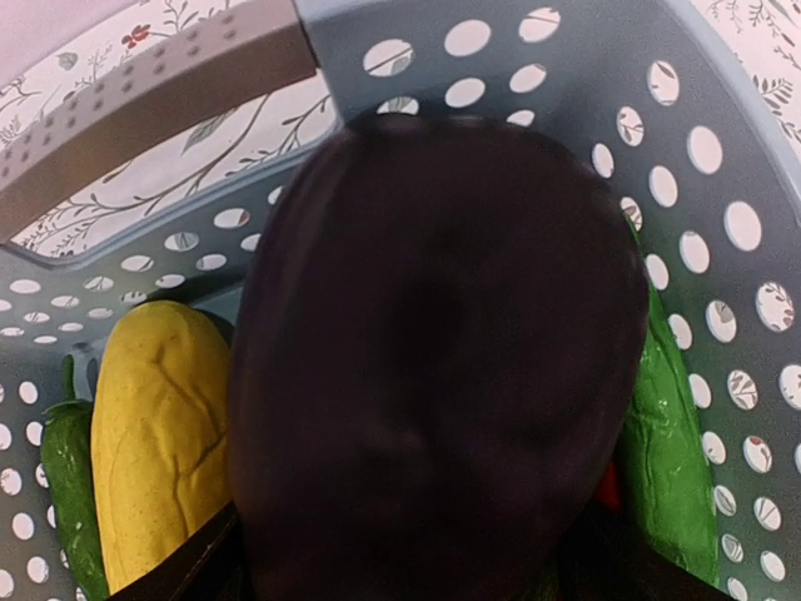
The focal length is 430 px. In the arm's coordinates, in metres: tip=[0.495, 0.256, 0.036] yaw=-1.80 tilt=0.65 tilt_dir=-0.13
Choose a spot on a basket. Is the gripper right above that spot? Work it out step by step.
Basket: pixel (632, 82)
Going straight down, the gripper lands at: (408, 516)
Offset right in the image ≈ 0.050 m
Offset up in the image ≈ 0.088 m
Image right, in the arm's axes = (cos(yaw), sin(yaw)) = (cos(-1.80), sin(-1.80)) = (-0.227, -0.974)
Image up, in the arm's axes = (-sin(yaw), cos(yaw)) = (0.974, -0.227)
Move = offset right × image right + offset up × image up = 0.050 × (-0.227, -0.974) + 0.088 × (0.974, -0.227) = (0.074, -0.069) m
Target = tip + move = (0.495, 0.256) + (0.074, -0.069) = (0.569, 0.187) m
Distance to move = √(0.074² + (-0.069)²) = 0.101 m
Lined up (within 0.02 m)? 0.101 ≥ 0.02, so no
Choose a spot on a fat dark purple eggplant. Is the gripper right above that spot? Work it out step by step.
Fat dark purple eggplant: pixel (441, 334)
Going straight down, the gripper lands at: (408, 516)
Offset right in the image ≈ 0.008 m
Offset up in the image ≈ 0.040 m
Image right, in the arm's axes = (cos(yaw), sin(yaw)) = (cos(-1.80), sin(-1.80)) = (-0.227, -0.974)
Image up, in the arm's axes = (-sin(yaw), cos(yaw)) = (0.974, -0.227)
Move = offset right × image right + offset up × image up = 0.008 × (-0.227, -0.974) + 0.040 × (0.974, -0.227) = (0.037, -0.017) m
Target = tip + move = (0.495, 0.256) + (0.037, -0.017) = (0.532, 0.239) m
Distance to move = √(0.037² + (-0.017)²) = 0.041 m
Lined up (within 0.02 m)? 0.041 ≥ 0.02, so no
